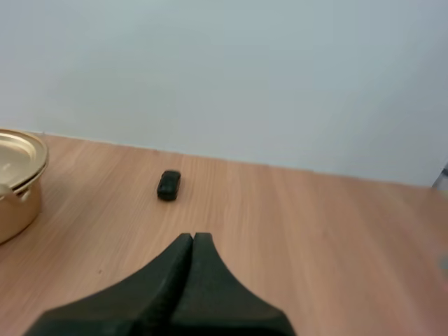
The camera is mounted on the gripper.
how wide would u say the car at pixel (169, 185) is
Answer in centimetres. 2.9 cm
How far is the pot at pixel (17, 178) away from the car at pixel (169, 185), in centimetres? 17.3 cm
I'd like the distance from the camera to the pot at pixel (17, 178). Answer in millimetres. 263 mm
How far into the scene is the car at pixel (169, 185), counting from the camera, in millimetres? 382 mm
